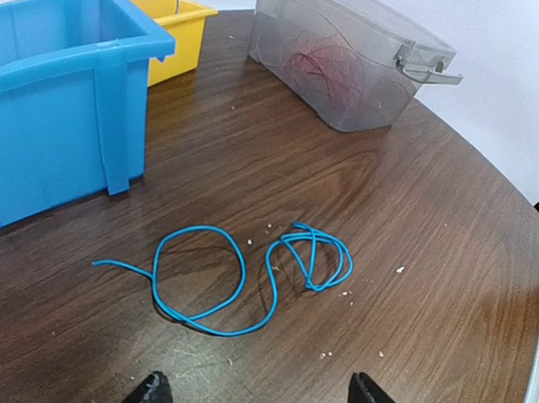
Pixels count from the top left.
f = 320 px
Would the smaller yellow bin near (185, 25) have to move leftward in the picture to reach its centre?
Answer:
No
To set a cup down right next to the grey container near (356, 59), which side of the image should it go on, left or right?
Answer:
Right
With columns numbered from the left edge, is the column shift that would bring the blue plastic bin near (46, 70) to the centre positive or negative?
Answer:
Positive
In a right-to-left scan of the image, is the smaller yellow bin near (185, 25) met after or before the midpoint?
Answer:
After
